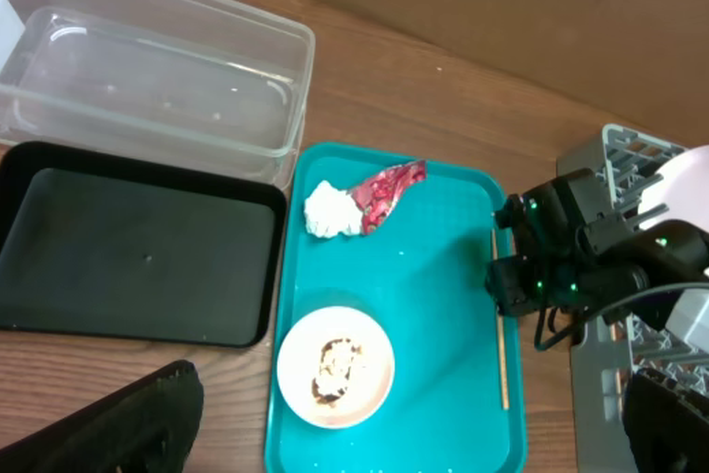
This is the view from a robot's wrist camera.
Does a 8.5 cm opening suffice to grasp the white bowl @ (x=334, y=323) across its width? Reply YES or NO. NO.
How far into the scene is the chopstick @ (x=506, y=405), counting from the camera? 55.7 cm.
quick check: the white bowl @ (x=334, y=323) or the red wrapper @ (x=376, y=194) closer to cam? The white bowl.
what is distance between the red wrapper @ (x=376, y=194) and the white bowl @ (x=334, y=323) 17.5 cm.
